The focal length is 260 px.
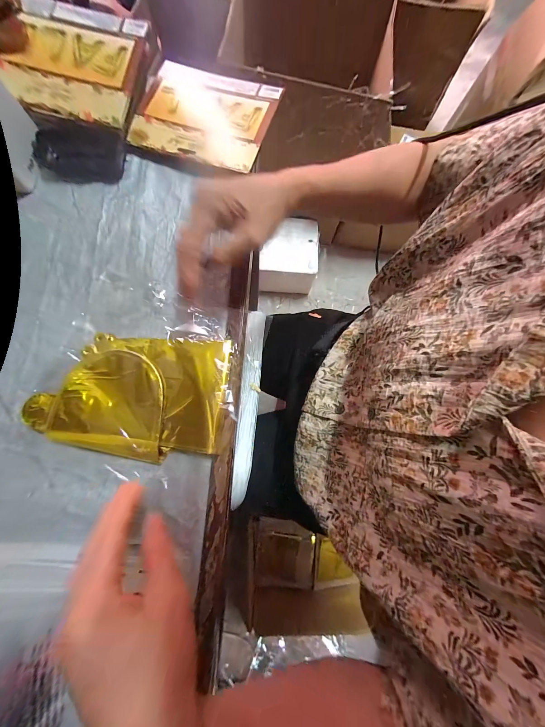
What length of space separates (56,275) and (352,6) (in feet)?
4.13

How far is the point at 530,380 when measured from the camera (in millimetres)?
148

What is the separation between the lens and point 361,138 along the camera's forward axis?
73.2 centimetres

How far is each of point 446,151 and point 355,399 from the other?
11.47 inches

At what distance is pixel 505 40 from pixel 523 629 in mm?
1680

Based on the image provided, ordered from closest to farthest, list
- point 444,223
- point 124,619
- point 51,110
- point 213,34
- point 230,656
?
1. point 124,619
2. point 444,223
3. point 51,110
4. point 230,656
5. point 213,34

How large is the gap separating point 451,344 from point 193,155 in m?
0.41

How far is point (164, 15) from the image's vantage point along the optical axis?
88.7 cm

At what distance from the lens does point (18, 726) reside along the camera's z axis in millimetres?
231

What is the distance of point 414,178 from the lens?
297 mm

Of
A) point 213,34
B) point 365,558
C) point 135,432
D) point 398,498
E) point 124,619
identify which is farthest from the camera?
point 213,34

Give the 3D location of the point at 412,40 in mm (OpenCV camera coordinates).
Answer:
(411, -949, 762)

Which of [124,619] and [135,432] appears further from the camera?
[135,432]

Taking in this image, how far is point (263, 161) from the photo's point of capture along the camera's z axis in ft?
2.87

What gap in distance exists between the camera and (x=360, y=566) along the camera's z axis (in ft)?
0.77

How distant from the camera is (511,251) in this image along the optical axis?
19.0 centimetres

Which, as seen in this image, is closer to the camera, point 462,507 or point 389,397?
point 462,507

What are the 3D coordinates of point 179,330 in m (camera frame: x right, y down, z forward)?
(-0.114, -0.040, 0.315)

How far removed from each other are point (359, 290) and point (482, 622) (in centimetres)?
112.6

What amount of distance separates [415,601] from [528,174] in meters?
0.33

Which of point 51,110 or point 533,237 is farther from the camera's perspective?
point 51,110

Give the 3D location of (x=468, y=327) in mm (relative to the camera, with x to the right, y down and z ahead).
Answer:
(152, -28, 201)

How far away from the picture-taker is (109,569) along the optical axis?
179 millimetres
